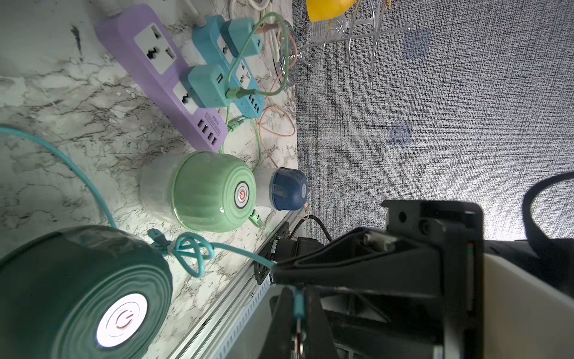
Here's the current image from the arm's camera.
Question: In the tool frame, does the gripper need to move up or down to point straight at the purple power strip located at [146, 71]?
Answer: Up.

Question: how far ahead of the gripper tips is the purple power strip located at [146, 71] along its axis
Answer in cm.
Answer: 16.3 cm.

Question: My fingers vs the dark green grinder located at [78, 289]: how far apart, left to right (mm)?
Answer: Left 108 mm.

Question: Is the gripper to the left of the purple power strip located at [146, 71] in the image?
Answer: No.

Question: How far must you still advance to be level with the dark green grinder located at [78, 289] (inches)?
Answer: 0.2 in.

